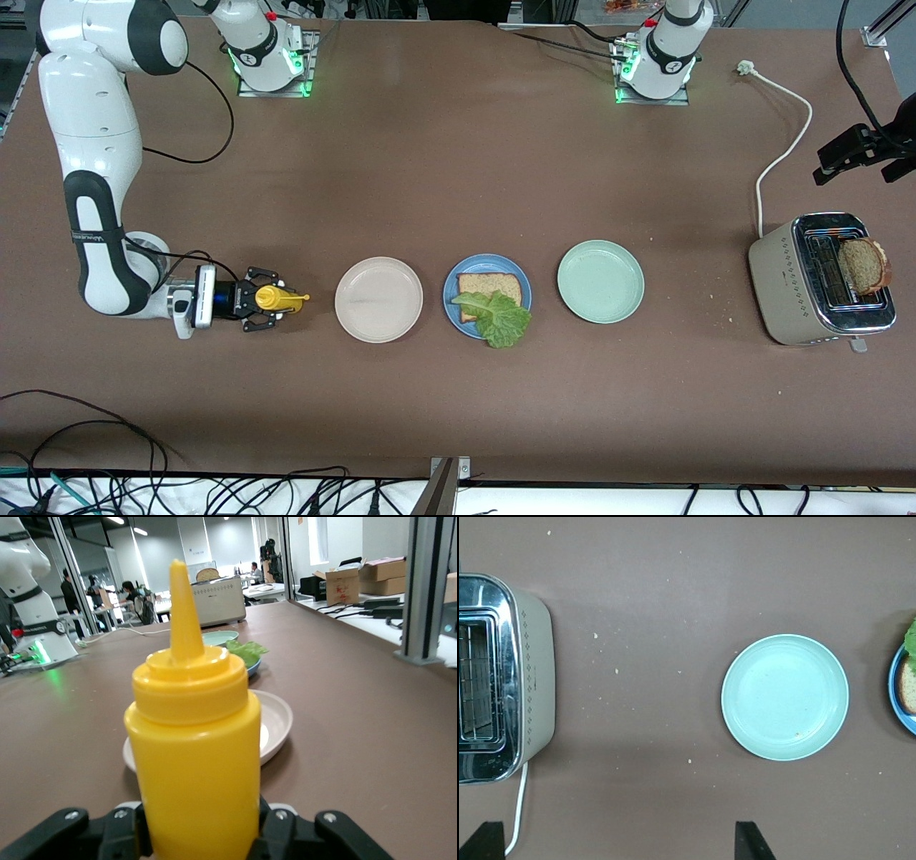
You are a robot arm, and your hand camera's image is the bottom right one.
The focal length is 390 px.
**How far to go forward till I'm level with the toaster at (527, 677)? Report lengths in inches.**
12.4in ahead.

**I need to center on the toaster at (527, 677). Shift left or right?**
I'd say left.

